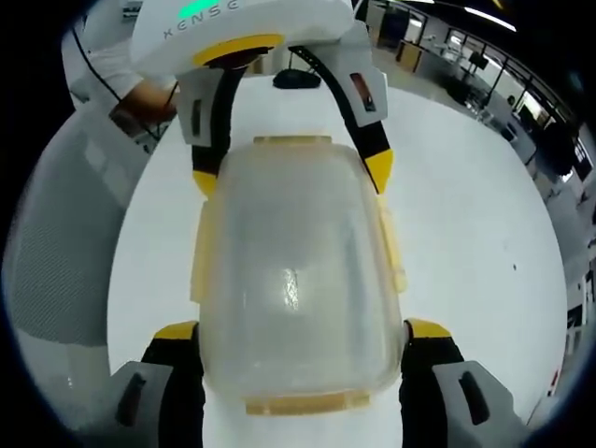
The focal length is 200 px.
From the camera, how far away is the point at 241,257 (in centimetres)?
10.8

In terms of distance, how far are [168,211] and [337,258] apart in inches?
7.72

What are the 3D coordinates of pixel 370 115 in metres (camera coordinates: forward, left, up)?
(0.097, -0.042, 0.063)

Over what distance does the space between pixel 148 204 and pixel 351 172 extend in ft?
0.783

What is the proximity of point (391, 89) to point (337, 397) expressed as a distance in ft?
1.953

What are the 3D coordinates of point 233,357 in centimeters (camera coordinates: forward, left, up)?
(7.7, 3.2, -6.5)

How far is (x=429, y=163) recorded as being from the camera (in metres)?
0.252

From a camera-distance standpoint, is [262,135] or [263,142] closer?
[263,142]

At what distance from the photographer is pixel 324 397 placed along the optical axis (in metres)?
0.065

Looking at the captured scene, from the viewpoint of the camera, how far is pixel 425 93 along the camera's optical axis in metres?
2.102

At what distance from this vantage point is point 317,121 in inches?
10.94

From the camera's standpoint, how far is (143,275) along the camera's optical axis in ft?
0.520

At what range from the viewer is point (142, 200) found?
0.662 feet

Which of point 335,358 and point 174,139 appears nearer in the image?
point 335,358

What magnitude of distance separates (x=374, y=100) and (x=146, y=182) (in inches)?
11.28

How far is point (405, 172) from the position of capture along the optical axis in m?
0.236

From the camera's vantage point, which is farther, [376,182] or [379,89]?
[376,182]

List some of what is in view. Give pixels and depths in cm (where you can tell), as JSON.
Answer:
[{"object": "chair", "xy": [64, 233]}, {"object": "container", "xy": [298, 270], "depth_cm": 10.5}]
